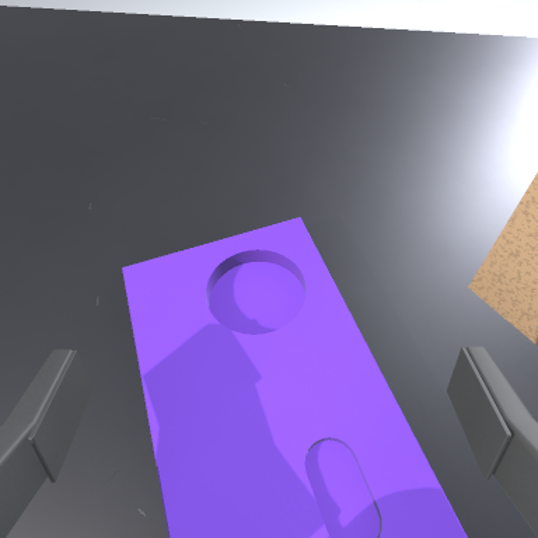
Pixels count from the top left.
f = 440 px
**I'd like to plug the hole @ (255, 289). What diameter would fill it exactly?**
39 mm.

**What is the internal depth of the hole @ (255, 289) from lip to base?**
8 mm.

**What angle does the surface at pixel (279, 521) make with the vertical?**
90°.

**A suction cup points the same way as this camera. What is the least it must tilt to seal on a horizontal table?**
36°.

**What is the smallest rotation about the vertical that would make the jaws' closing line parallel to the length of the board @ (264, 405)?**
72°.

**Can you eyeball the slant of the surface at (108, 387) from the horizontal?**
0°.

